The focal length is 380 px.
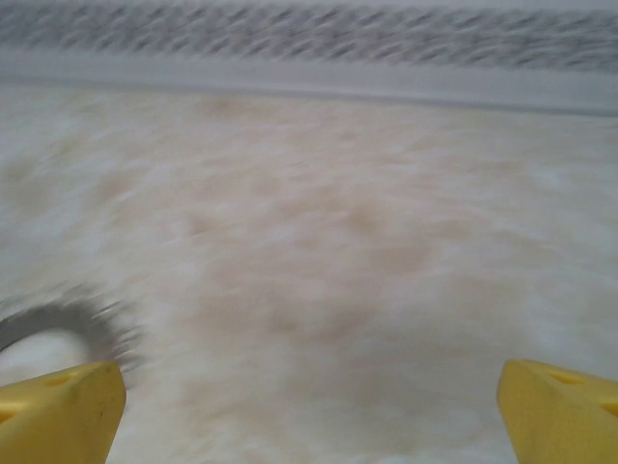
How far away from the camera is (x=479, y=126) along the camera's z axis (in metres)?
0.474

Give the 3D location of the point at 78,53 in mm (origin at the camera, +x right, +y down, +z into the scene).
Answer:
(-360, -284, 586)

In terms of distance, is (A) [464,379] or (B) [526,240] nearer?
(A) [464,379]

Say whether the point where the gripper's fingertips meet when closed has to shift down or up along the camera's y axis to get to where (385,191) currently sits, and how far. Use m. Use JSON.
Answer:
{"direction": "up", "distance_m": 0.082}

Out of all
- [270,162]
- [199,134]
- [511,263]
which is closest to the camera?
[511,263]

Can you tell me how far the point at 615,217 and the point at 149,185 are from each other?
1.581 feet

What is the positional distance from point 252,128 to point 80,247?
9.63 inches

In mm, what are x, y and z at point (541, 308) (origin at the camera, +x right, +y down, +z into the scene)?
(188, 59, 304)

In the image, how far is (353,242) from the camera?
0.358 meters

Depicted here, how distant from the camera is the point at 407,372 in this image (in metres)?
0.275

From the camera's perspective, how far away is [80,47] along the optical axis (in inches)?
22.80

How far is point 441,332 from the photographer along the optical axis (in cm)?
29.5

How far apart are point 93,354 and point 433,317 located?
27.0 cm

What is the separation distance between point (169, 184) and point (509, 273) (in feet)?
1.165

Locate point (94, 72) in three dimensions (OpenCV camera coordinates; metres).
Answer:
(-0.338, -0.256, 0.590)

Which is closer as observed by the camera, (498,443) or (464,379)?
(498,443)

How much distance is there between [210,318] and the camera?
0.311m

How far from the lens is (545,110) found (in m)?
0.503

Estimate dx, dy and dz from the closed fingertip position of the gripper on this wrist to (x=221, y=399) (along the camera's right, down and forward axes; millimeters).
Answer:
(-63, 80, 174)

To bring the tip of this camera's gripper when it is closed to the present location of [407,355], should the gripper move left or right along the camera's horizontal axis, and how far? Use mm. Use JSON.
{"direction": "right", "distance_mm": 73}

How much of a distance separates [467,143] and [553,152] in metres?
0.095

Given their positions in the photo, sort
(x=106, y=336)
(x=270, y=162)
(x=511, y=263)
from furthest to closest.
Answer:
(x=270, y=162) > (x=511, y=263) > (x=106, y=336)

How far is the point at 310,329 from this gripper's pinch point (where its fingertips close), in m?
0.211

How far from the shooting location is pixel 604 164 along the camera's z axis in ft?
1.366

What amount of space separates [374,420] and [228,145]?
13.71 inches

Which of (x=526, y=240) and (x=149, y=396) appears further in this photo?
(x=526, y=240)

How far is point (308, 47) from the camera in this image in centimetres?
51.8
